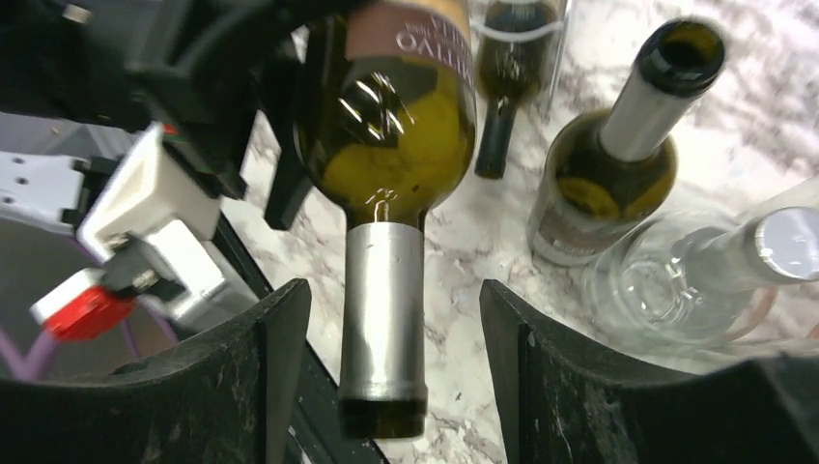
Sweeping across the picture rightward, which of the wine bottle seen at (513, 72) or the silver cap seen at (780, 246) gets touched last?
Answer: the silver cap
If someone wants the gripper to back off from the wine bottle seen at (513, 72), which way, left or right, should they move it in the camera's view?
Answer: left
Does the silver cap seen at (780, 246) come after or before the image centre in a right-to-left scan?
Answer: before
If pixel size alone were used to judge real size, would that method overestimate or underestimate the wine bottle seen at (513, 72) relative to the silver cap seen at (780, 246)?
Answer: underestimate
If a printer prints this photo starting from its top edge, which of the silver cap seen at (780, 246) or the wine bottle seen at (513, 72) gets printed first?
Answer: the wine bottle
